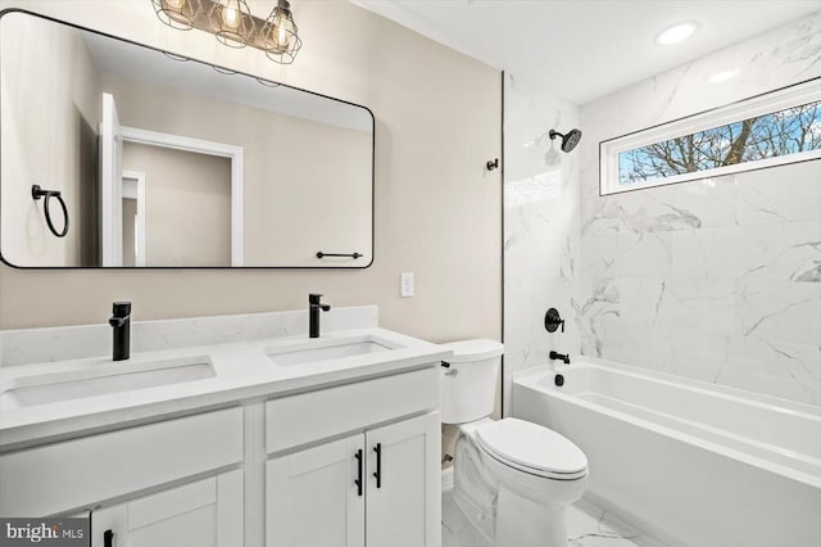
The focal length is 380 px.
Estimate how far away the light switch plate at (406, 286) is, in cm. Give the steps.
Edge pixels: (407, 272), (407, 297)
Real size ≈ 12.8 cm
Size in pixels = 297 − 272 = 25 px
Depth = focal length × real size ÷ size in pixels = 380 × 12.8 ÷ 25 = 194.6 cm
